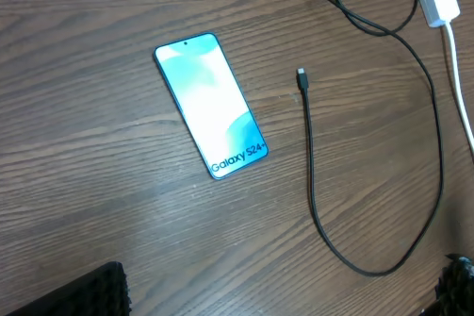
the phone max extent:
15.5 cm.
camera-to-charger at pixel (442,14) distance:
49.8 cm.
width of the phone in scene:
7.3 cm.
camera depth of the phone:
34.6 cm.
